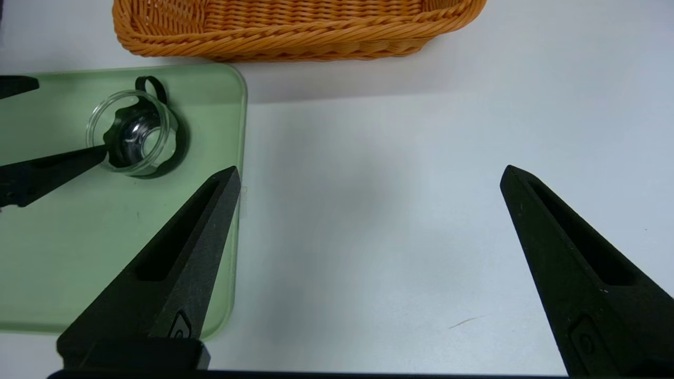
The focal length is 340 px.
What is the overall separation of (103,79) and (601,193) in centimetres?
50.3

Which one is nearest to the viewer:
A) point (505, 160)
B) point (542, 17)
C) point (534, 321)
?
point (534, 321)

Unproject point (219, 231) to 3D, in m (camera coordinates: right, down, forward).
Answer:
(-0.035, 0.012, 0.100)

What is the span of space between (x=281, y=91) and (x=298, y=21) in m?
0.074

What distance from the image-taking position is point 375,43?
29.7 cm

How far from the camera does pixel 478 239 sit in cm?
29.6

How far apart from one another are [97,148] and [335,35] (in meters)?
0.214

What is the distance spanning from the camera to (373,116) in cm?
32.7

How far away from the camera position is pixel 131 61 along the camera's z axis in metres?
0.369

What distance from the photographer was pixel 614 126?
0.986ft

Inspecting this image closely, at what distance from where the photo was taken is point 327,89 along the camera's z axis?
1.107ft

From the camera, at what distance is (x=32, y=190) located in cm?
24.1

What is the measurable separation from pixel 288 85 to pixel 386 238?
7.06 inches

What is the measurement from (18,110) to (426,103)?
0.441 meters

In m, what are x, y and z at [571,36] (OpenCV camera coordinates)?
(0.219, -0.147, 0.320)

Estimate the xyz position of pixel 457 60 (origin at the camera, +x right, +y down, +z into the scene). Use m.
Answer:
(0.114, -0.127, 0.328)

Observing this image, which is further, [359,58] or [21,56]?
[21,56]

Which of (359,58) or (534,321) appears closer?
(534,321)

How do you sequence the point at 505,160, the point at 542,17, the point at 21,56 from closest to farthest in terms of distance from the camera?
the point at 505,160
the point at 542,17
the point at 21,56

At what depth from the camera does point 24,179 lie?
0.764 ft

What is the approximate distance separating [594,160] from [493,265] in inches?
5.08

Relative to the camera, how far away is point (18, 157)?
0.364m
